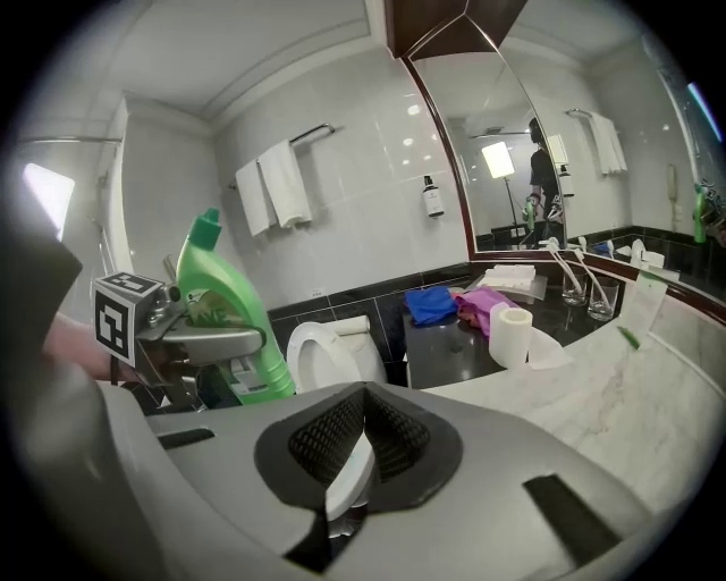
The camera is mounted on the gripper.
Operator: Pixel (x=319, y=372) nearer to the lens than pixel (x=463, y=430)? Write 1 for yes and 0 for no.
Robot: 0
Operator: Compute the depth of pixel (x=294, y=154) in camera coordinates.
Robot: 24.2 in
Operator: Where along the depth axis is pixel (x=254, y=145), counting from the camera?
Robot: 25.8 in
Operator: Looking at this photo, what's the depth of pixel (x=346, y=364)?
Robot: 25.4 in
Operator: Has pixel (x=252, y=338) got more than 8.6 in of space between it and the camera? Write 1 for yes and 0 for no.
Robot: 0
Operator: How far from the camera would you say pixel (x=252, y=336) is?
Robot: 5.7 in
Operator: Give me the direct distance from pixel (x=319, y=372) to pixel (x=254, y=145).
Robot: 48.0 in
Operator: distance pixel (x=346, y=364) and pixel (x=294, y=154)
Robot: 36.7 in
